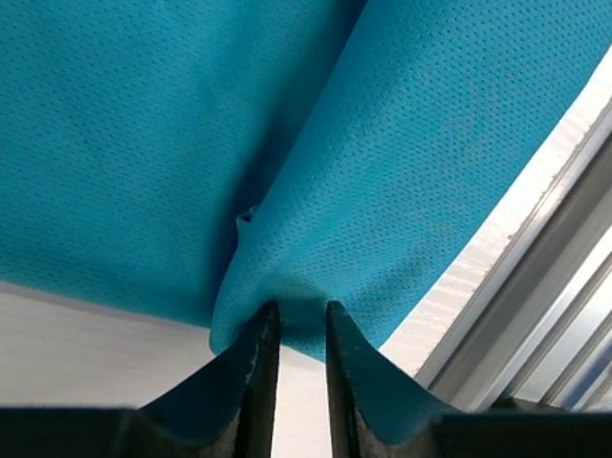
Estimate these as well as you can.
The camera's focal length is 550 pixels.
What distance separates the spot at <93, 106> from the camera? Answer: 4.3 inches
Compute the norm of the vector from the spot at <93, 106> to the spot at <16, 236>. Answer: 1.3 inches
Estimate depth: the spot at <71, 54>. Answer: 4.1 inches
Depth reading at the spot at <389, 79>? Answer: 4.6 inches
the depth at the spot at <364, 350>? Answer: 4.4 inches
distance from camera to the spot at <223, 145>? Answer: 4.9 inches
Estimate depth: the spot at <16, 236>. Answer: 4.5 inches
